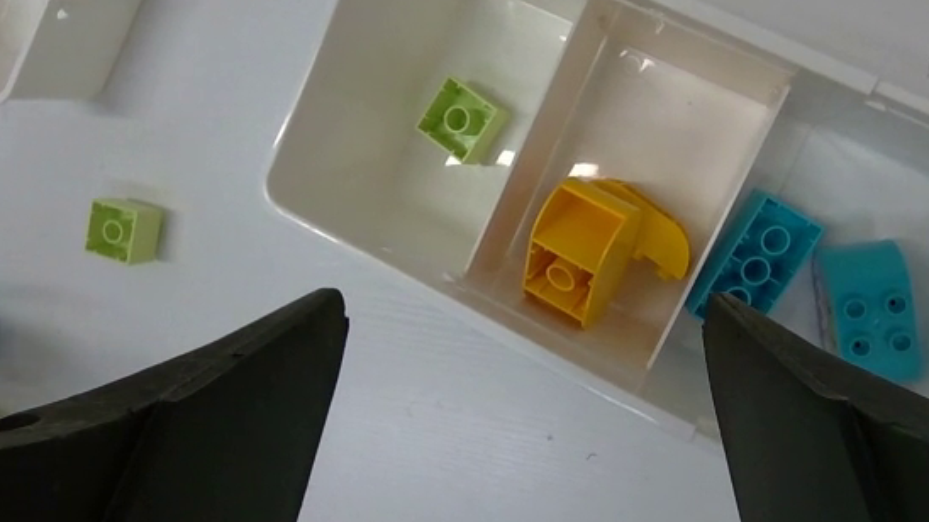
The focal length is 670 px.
Question: Determine the physical width of the lime green lego at pixel <122, 226>.
Answer: 3.8 cm

